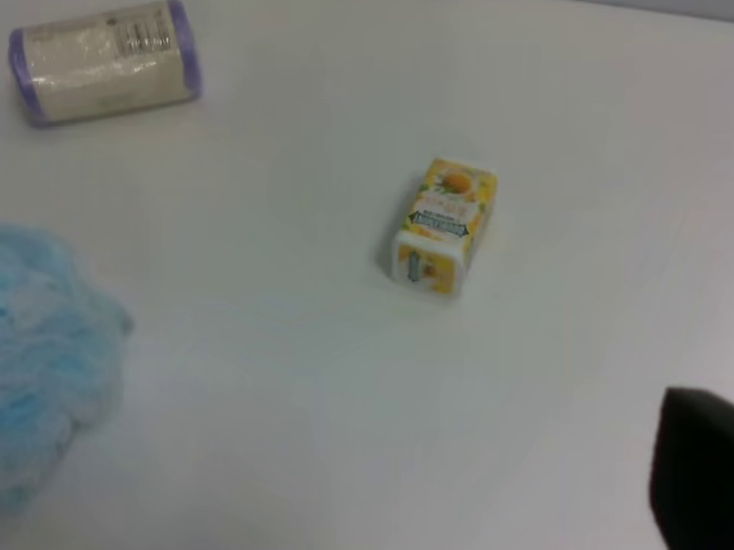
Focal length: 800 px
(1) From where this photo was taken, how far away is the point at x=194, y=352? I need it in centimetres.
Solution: ~42.5 cm
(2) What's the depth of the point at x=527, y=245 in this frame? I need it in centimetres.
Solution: ~47.1 cm
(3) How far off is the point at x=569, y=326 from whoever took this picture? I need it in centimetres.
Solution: ~43.8 cm
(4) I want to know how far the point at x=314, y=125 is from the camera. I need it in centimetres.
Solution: ~53.1 cm
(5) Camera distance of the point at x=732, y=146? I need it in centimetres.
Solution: ~52.2 cm
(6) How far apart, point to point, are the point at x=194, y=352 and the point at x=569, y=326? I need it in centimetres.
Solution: ~20.3 cm
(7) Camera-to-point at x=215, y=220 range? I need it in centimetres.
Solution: ~48.0 cm
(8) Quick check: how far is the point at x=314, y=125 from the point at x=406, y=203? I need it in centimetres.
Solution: ~9.0 cm
